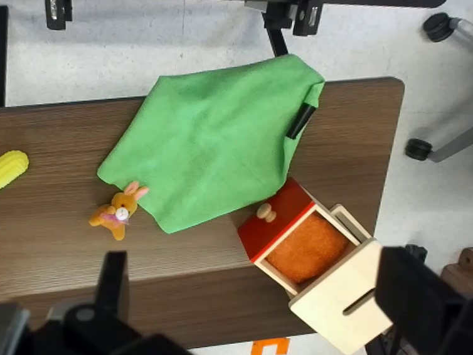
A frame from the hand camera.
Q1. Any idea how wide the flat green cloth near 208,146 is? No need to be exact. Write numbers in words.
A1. twenty-one centimetres

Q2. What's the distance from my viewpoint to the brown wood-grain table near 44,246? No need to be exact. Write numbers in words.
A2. sixty-seven centimetres

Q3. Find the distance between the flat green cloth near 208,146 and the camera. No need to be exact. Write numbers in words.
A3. sixty-one centimetres

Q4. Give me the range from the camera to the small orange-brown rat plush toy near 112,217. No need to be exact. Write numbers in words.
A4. sixty-three centimetres

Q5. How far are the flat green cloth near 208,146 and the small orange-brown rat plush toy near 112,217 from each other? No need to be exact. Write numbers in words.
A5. sixteen centimetres

